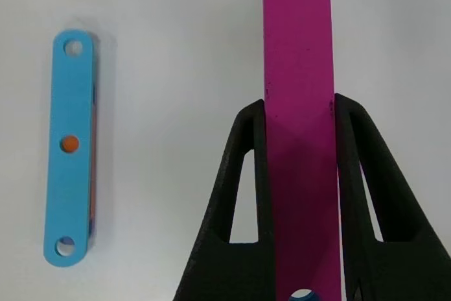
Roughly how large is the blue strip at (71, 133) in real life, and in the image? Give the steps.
Actual size ≈ 11.7 cm
Edge pixels: (65, 265), (76, 30)
Size in the image = sqrt((76 - 65)^2 + (265 - 30)^2) = 235 px
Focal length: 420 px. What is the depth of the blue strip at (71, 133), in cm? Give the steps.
Distance from the camera = focal length * actual size / size in the image = 420 * 11.7 / 235 = 20.9 cm
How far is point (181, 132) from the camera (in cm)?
22.7
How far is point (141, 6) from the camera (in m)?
0.234
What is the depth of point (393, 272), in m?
0.079
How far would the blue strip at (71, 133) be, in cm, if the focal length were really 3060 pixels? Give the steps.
Distance from the camera = focal length * actual size / size in the image = 3060 * 11.7 / 235 = 152.3 cm
